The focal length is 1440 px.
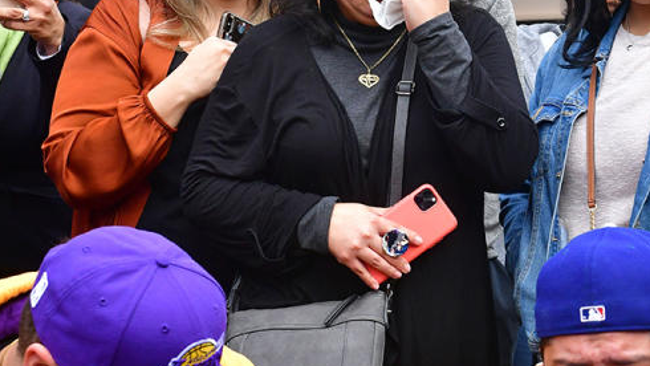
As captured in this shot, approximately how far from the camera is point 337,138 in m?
3.11

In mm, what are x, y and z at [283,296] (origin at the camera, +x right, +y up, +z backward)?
(-90, -246, -3139)

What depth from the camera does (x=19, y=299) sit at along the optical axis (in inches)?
106

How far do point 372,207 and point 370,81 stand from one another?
0.96ft

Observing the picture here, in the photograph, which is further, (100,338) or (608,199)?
(608,199)

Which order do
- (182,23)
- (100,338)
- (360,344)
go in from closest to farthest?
(100,338) < (360,344) < (182,23)

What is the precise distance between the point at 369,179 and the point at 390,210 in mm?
134

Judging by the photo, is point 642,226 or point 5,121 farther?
point 5,121

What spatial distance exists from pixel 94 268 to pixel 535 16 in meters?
4.98

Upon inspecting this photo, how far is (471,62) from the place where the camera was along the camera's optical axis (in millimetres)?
3091

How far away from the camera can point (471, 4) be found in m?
3.41

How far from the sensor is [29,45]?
13.3ft

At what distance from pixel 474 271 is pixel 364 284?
0.84 ft

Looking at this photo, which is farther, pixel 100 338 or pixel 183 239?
pixel 183 239

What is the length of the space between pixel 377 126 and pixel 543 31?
207 cm

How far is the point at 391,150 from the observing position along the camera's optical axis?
312 centimetres

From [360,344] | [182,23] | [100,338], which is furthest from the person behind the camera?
[182,23]

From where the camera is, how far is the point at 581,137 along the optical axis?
3205 mm

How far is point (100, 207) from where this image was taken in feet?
11.5

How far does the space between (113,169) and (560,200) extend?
3.39ft

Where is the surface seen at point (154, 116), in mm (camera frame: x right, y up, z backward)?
(-395, 156, -3382)

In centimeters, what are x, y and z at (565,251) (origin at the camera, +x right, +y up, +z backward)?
(47, -13, -279)

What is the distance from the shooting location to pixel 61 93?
139 inches
